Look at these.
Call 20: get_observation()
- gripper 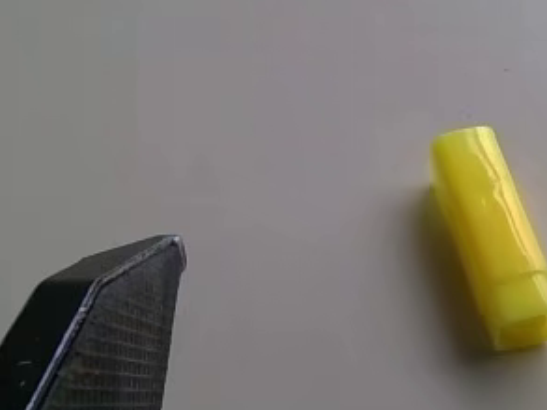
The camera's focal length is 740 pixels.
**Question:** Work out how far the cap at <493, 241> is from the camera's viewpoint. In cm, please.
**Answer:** 9.4

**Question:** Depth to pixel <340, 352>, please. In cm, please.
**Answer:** 10.0

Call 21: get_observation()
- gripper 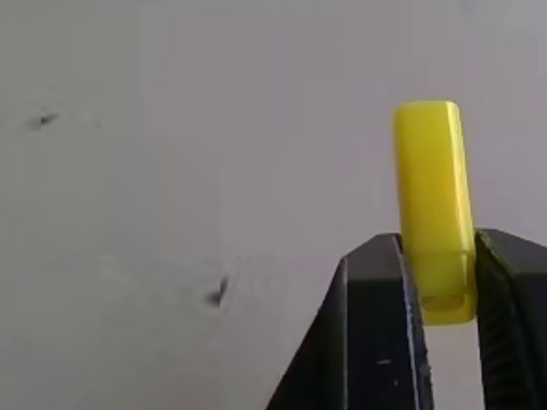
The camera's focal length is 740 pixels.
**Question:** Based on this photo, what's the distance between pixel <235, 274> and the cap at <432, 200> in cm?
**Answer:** 7.0

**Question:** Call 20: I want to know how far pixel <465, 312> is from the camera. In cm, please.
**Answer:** 10.1

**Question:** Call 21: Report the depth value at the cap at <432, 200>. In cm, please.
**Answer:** 9.5

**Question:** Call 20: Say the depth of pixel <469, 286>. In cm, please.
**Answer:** 10.3

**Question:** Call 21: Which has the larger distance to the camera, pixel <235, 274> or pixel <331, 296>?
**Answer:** pixel <235, 274>

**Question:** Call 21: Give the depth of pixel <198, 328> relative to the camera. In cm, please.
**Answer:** 14.9

